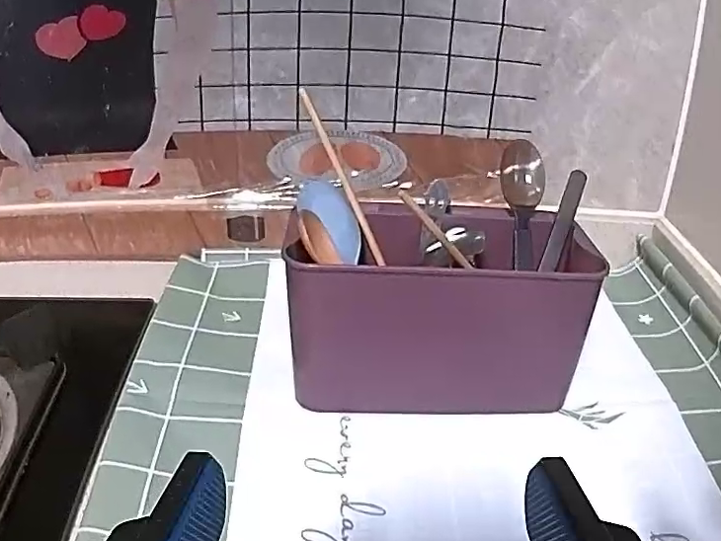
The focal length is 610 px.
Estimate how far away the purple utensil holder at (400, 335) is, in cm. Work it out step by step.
Physical span ≈ 17.9 cm
Opposite edges: (289, 306), (593, 310)
Span in the image = √((593 - 289)² + (310 - 306)²) = 304 px
Distance from the camera = focal length × physical span / span in the image = 610 × 17.9 / 304 = 35.9 cm
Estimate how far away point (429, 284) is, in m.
0.33
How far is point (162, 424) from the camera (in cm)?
35.8
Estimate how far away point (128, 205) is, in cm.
50.9
